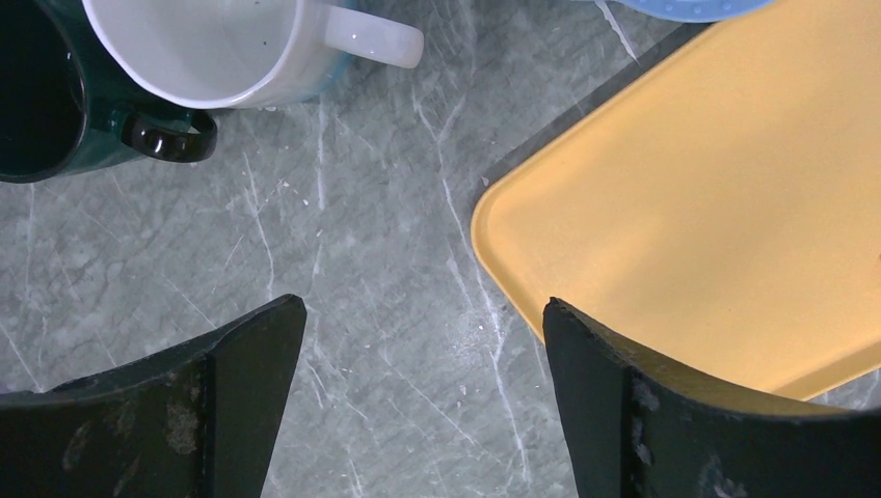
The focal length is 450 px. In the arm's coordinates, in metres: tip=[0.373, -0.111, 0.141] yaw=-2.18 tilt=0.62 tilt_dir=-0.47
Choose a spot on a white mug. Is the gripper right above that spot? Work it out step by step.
White mug: pixel (215, 54)
Where the gripper would land: (452, 223)
Error right in the image ≈ -0.119 m
Error up in the image ≈ 0.092 m
Image right, in the arm's axes = (cos(yaw), sin(yaw)) = (cos(-2.18), sin(-2.18)) = (-0.572, -0.820)
Image up, in the arm's axes = (-sin(yaw), cos(yaw)) = (0.820, -0.572)
Move = error right × image right + error up × image up = -0.119 × (-0.572, -0.820) + 0.092 × (0.820, -0.572) = (0.144, 0.045) m
New position = tip + move = (0.373, -0.111) + (0.144, 0.045) = (0.517, -0.066) m
Length of the move = √(0.144² + 0.045²) = 0.151 m
Lined up (within 0.02 m)? 0.151 ≥ 0.02, so no
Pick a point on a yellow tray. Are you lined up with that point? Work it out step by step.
Yellow tray: pixel (687, 218)
Where the gripper would land: (452, 223)
Error right in the image ≈ 0.136 m
Error up in the image ≈ 0.007 m
Image right, in the arm's axes = (cos(yaw), sin(yaw)) = (cos(-2.18), sin(-2.18)) = (-0.572, -0.820)
Image up, in the arm's axes = (-sin(yaw), cos(yaw)) = (0.820, -0.572)
Move = error right × image right + error up × image up = 0.136 × (-0.572, -0.820) + 0.007 × (0.820, -0.572) = (-0.072, -0.116) m
New position = tip + move = (0.373, -0.111) + (-0.072, -0.116) = (0.301, -0.227) m
Length of the move = √((-0.072)² + (-0.116)²) = 0.137 m
Lined up (within 0.02 m)? 0.137 ≥ 0.02, so no
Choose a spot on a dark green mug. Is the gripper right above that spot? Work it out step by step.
Dark green mug: pixel (83, 121)
Where the gripper would land: (452, 223)
Error right in the image ≈ -0.150 m
Error up in the image ≈ 0.059 m
Image right, in the arm's axes = (cos(yaw), sin(yaw)) = (cos(-2.18), sin(-2.18)) = (-0.572, -0.820)
Image up, in the arm's axes = (-sin(yaw), cos(yaw)) = (0.820, -0.572)
Move = error right × image right + error up × image up = -0.150 × (-0.572, -0.820) + 0.059 × (0.820, -0.572) = (0.134, 0.089) m
New position = tip + move = (0.373, -0.111) + (0.134, 0.089) = (0.507, -0.022) m
Length of the move = √(0.134² + 0.089²) = 0.161 m
Lined up (within 0.02 m)? 0.161 ≥ 0.02, so no
